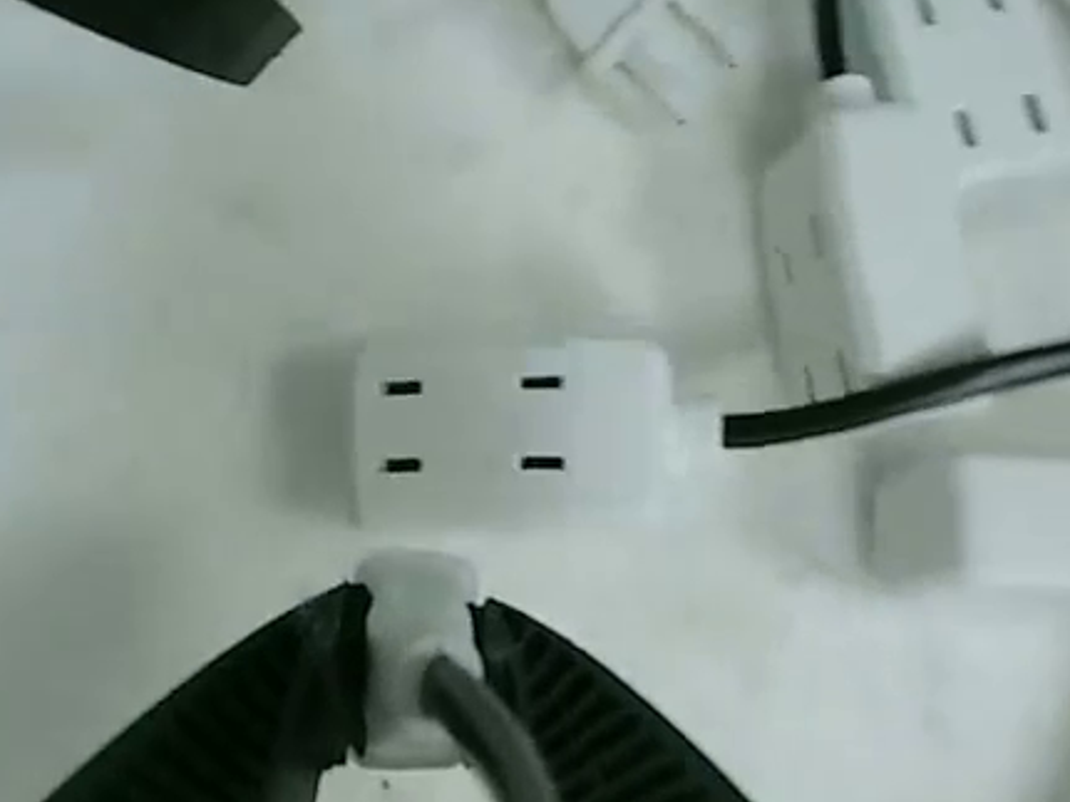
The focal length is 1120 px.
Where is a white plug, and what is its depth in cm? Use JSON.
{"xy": [477, 435], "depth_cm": 17.7}
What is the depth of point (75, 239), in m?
0.21
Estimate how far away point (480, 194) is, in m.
0.21
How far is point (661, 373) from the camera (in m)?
0.18
